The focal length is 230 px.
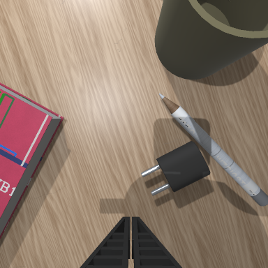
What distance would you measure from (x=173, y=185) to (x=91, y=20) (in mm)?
163

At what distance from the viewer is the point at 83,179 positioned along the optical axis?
0.701ft

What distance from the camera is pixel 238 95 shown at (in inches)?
8.21

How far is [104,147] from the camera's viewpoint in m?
0.21

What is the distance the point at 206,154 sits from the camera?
0.696ft

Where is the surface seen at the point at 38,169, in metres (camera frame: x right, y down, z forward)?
(-0.091, 0.034, 0.213)

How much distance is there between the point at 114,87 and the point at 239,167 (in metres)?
0.13

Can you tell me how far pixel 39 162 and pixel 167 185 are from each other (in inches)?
4.74

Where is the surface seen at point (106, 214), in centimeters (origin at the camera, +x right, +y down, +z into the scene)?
(-2.6, 7.7, 21.6)

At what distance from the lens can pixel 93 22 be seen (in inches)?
8.02

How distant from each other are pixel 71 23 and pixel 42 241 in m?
0.21

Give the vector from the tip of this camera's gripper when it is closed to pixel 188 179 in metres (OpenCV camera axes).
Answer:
(0.047, -0.006, 0.080)

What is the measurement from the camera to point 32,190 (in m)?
0.21

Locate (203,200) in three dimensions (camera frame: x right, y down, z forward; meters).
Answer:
(0.065, 0.062, 0.215)

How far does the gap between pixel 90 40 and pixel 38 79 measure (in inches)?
2.35

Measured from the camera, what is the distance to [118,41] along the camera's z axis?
8.07 inches

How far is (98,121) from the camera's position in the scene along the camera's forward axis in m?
0.21

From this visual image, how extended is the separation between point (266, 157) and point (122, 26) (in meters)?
0.18

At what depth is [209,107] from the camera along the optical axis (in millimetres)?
209
